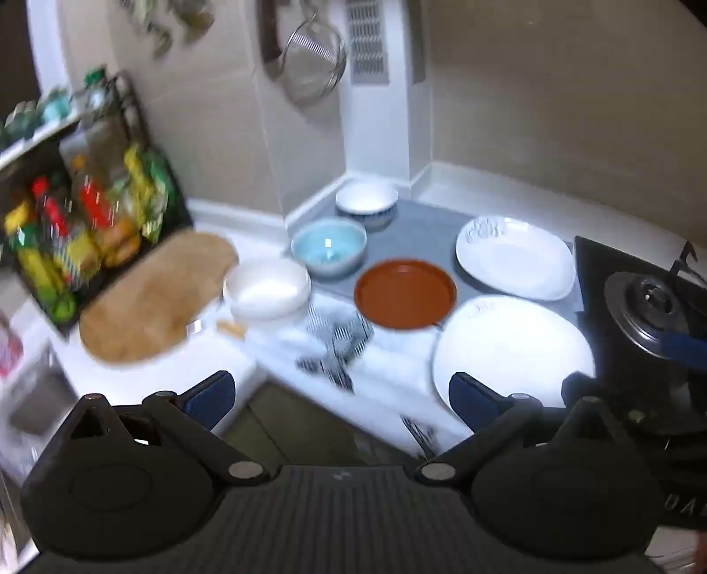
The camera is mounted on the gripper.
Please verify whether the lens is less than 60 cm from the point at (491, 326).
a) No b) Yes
b
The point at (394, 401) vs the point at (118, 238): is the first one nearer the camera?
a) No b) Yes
b
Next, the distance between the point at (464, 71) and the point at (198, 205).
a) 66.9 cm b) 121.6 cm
a
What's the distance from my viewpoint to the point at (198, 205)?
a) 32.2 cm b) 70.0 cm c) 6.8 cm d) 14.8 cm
b
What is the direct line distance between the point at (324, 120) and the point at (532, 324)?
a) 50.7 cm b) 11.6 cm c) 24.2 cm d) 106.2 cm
a
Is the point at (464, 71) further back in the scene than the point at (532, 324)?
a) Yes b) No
a
